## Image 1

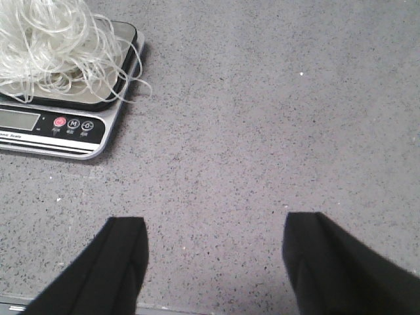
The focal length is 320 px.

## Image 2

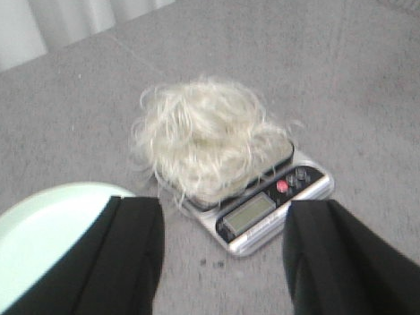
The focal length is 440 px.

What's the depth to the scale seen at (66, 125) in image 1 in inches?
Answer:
13.2
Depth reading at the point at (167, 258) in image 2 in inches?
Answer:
17.8
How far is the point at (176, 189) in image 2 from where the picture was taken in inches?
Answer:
19.1
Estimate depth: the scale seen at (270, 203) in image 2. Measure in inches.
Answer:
18.3
